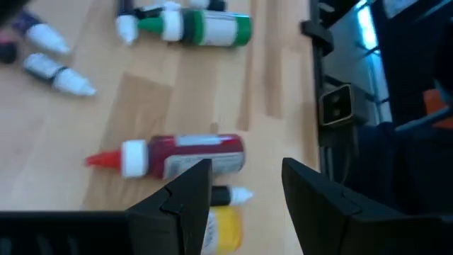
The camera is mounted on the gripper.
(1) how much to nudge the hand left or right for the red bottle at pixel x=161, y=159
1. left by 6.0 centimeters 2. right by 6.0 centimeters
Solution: 1.
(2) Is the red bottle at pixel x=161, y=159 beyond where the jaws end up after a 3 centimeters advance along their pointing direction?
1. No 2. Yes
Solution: 2.
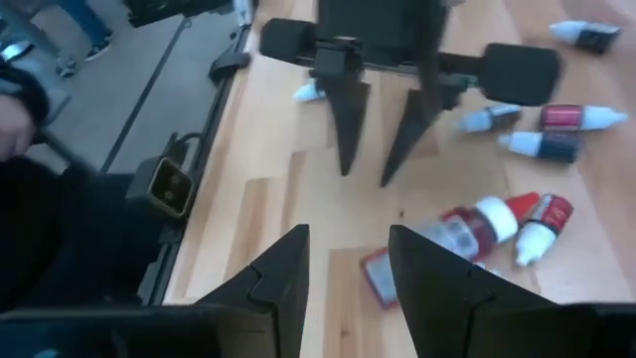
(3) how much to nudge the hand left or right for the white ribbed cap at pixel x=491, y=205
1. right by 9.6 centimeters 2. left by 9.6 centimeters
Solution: 1.
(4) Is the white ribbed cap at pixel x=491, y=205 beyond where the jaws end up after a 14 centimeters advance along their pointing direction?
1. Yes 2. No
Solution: 2.
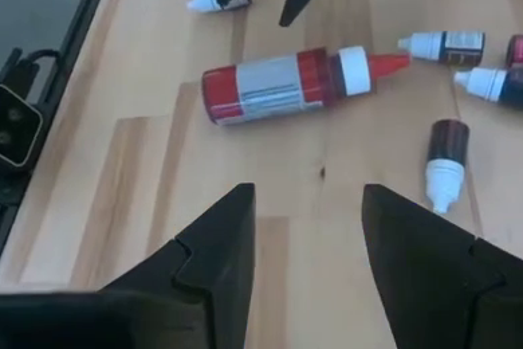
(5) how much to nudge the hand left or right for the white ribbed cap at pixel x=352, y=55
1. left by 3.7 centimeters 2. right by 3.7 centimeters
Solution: 2.
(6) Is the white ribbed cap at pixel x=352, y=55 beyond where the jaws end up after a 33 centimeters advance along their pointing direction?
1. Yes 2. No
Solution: 2.
